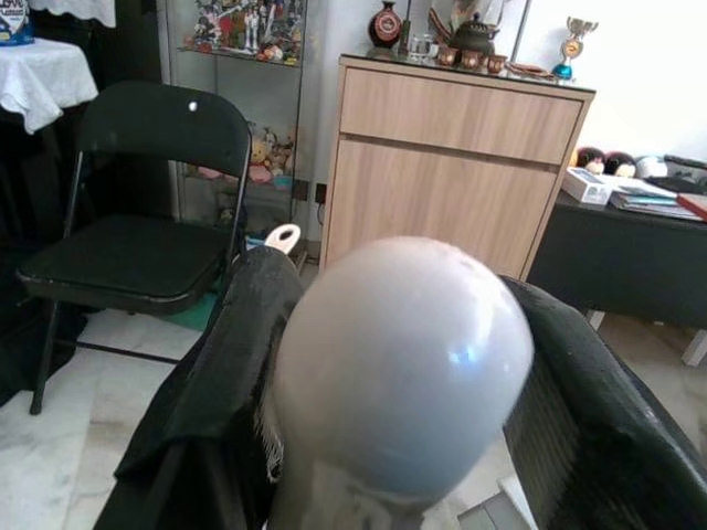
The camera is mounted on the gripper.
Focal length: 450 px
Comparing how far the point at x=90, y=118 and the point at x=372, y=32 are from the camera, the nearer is the point at x=90, y=118.
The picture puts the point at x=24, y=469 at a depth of 96 centimetres.
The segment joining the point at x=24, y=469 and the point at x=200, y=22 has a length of 122 centimetres.
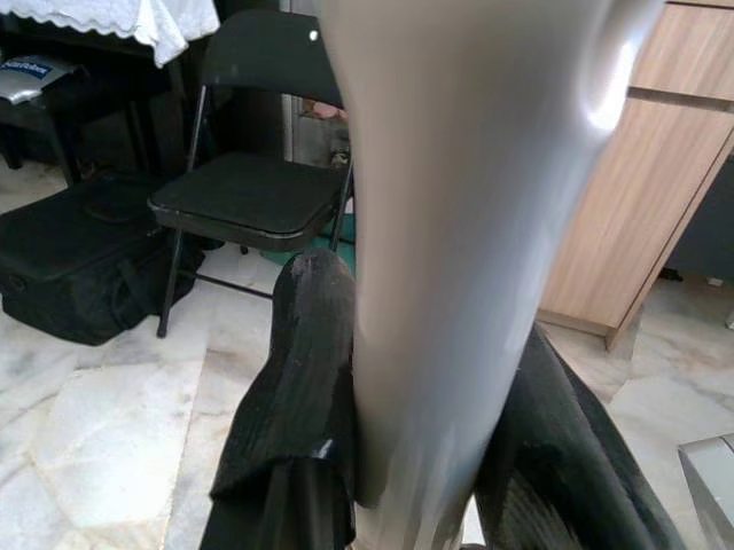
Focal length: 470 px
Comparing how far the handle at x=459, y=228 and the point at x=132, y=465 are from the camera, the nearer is the handle at x=459, y=228.
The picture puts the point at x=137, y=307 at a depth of 121 centimetres.
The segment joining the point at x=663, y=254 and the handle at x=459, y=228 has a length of 131 centimetres.
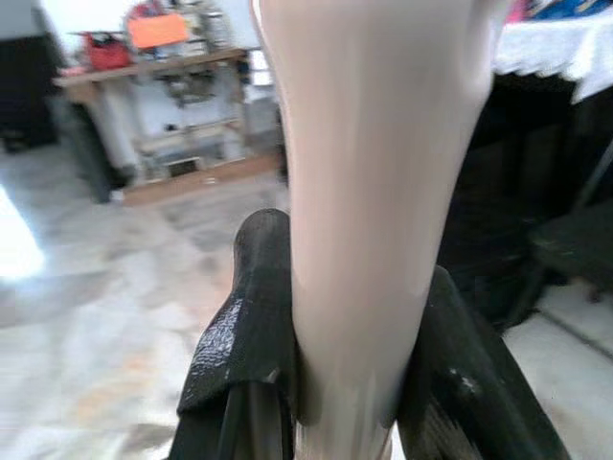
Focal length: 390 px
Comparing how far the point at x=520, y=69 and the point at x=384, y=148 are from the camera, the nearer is the point at x=384, y=148.
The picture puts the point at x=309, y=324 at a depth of 6 centimetres.
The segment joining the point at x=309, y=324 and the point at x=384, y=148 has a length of 3 centimetres.
